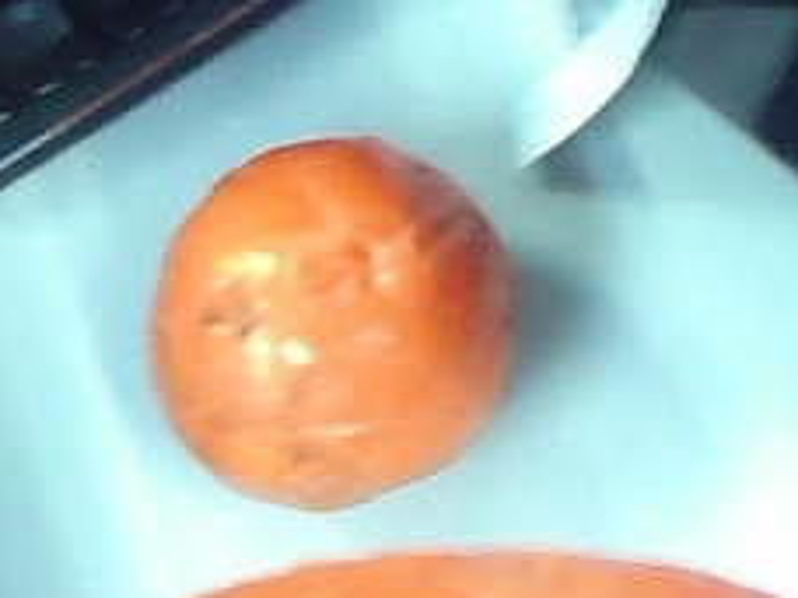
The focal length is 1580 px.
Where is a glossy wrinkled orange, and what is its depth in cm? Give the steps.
Location: (337, 288)
Endpoints: (332, 141), (332, 505)
Apparent size = 505 - 141 = 364 px
Actual size ≈ 7.4 cm
Depth = focal length * actual size / apparent size = 1580 * 7.4 / 364 = 32.1 cm
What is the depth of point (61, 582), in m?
0.365
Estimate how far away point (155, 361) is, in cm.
32.4
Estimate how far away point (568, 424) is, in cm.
37.6
